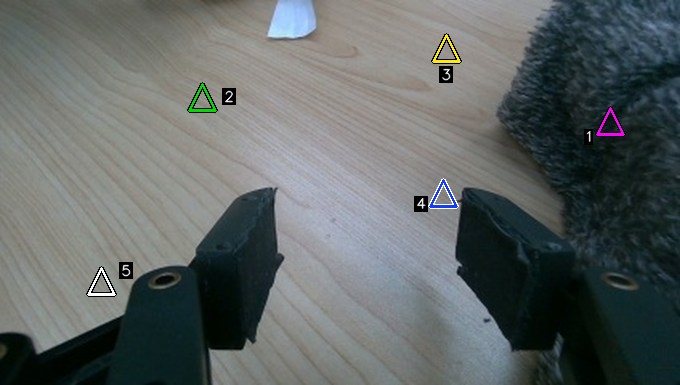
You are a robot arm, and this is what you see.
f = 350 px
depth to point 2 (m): 0.21
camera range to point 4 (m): 0.16
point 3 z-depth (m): 0.20
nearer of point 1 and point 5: point 1
